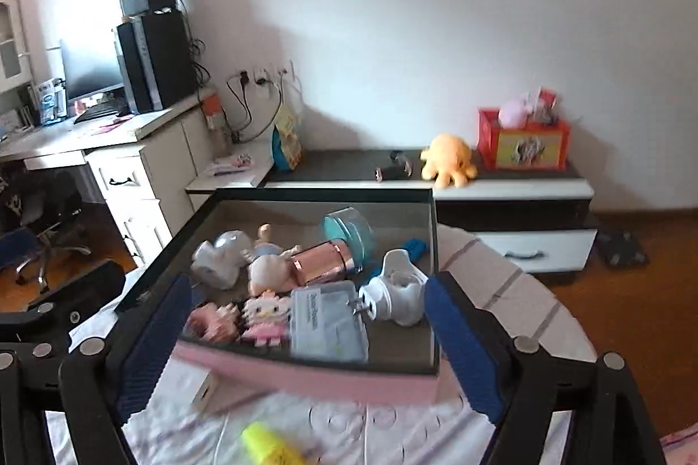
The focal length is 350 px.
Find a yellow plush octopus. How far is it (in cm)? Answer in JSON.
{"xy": [447, 155], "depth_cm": 106.6}
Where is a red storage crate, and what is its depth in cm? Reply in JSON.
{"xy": [524, 139], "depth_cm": 103.4}
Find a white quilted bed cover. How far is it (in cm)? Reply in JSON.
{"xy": [211, 463], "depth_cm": 19.2}
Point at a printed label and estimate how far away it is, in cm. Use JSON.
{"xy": [312, 315], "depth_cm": 27.9}
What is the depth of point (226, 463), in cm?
19.3
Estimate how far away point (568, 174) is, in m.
0.997
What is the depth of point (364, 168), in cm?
126.5
